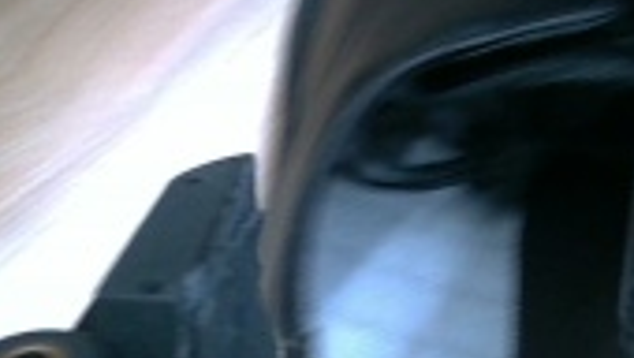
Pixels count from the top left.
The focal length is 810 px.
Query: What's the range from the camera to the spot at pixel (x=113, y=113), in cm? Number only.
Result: 22.9
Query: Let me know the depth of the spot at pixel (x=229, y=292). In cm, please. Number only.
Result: 8.6
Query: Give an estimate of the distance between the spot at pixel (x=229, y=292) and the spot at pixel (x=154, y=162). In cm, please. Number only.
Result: 14.5
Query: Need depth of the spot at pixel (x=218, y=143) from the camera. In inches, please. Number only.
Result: 9.1
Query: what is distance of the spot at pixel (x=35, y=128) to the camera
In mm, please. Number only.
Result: 222
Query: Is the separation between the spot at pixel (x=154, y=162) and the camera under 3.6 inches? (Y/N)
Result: N
